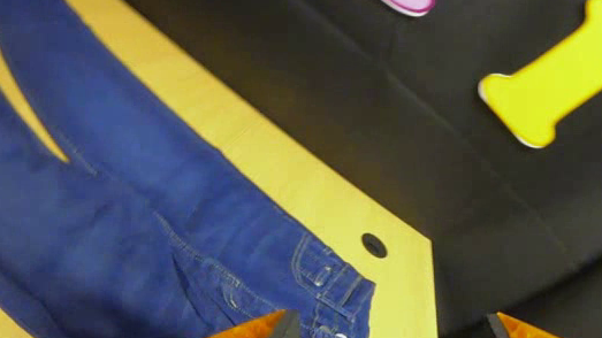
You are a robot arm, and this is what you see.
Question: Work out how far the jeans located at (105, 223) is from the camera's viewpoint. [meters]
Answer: 0.311

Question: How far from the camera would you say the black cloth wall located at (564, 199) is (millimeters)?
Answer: 536

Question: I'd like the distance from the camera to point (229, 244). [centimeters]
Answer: 39.3

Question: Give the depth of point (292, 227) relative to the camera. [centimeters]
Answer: 48.8

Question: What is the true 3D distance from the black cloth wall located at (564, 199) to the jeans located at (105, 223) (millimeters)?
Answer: 692

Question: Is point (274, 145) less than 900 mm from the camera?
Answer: yes

